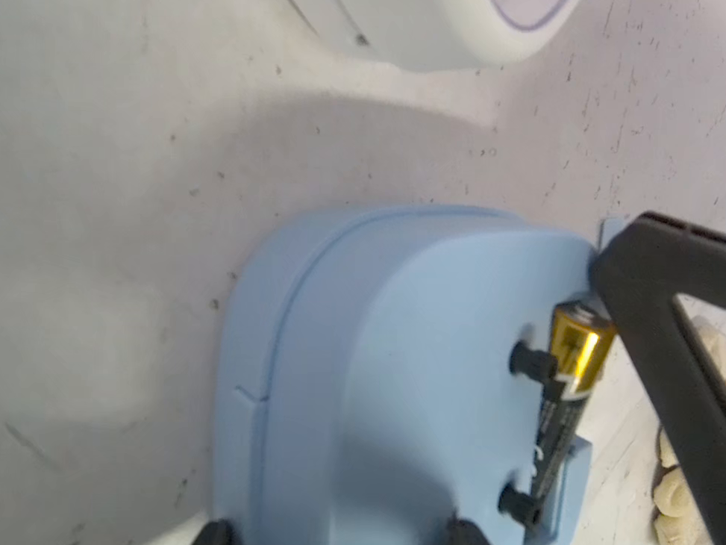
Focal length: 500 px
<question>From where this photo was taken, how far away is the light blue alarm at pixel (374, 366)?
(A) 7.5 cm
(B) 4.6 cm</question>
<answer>(A) 7.5 cm</answer>
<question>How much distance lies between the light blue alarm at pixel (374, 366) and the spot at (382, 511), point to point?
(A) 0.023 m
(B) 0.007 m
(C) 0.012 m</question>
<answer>(A) 0.023 m</answer>
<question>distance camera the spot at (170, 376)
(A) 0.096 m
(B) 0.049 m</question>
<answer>(A) 0.096 m</answer>
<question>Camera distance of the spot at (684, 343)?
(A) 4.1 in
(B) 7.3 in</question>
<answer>(A) 4.1 in</answer>
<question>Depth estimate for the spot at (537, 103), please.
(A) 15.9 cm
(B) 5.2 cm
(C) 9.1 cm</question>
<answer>(A) 15.9 cm</answer>
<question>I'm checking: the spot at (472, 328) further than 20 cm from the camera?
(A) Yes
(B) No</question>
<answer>(B) No</answer>
